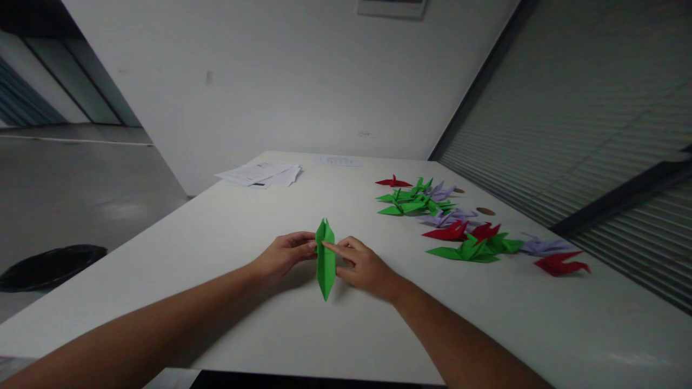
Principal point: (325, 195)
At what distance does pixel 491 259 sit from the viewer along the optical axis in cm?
42.4

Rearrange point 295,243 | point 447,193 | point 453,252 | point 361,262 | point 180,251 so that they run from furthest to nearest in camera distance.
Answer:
point 447,193 → point 180,251 → point 453,252 → point 295,243 → point 361,262

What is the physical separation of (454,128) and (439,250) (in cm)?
102.3

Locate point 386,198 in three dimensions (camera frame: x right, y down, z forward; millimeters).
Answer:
(224, 17, 629)

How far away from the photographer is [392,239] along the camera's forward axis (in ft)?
1.53

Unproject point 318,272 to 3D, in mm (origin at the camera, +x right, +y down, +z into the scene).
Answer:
(-12, 182, 303)

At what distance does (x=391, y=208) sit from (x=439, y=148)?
883 millimetres

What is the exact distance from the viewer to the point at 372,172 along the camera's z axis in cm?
86.2

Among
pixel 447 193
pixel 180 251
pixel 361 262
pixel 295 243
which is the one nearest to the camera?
pixel 361 262

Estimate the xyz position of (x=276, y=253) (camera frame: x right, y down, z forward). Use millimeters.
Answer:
(-86, 135, 296)

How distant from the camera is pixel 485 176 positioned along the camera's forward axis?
0.81 m

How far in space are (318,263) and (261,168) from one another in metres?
0.68

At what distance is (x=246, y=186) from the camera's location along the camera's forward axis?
667 mm

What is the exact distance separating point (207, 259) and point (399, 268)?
0.54 meters

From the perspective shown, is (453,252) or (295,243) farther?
(453,252)

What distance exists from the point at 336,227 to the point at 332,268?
203mm

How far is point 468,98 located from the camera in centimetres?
94.2

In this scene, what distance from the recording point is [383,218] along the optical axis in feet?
1.77

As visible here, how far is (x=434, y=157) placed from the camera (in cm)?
115.8

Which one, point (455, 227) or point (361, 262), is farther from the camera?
point (455, 227)

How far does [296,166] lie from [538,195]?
969mm

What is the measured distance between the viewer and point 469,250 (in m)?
0.40

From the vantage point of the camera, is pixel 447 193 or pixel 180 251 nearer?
pixel 180 251
